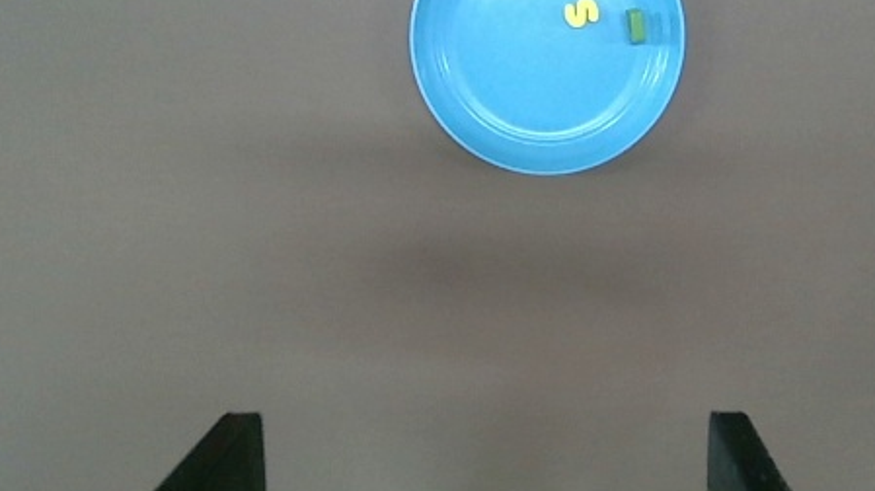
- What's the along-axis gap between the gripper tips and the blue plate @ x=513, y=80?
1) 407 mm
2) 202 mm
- 1) 407 mm
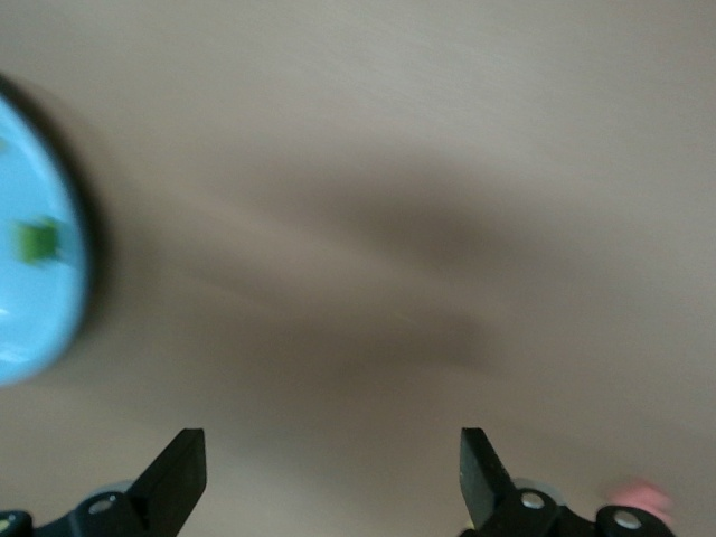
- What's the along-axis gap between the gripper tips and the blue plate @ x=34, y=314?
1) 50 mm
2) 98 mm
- 2) 98 mm
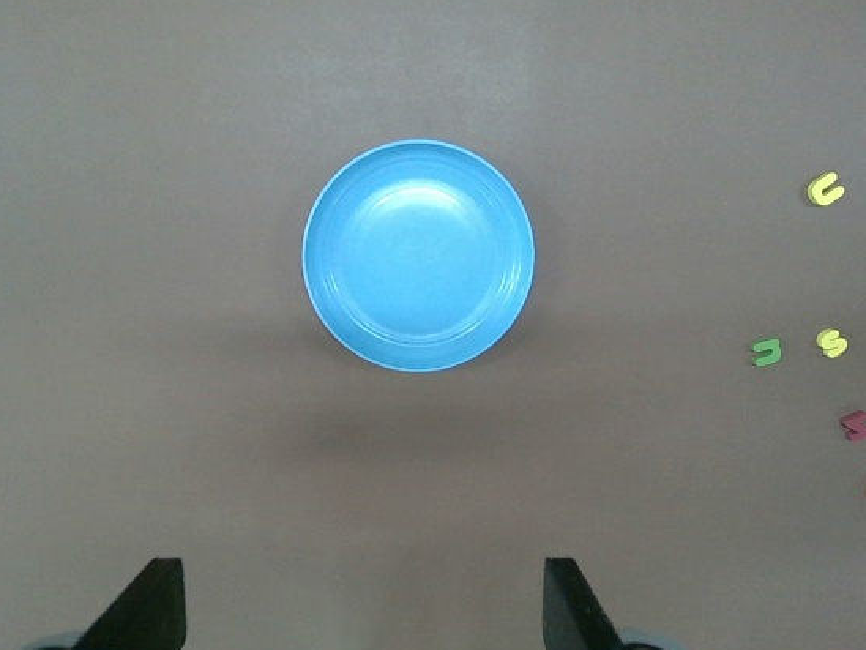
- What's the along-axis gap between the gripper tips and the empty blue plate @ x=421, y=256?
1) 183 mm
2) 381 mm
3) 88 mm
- 2) 381 mm
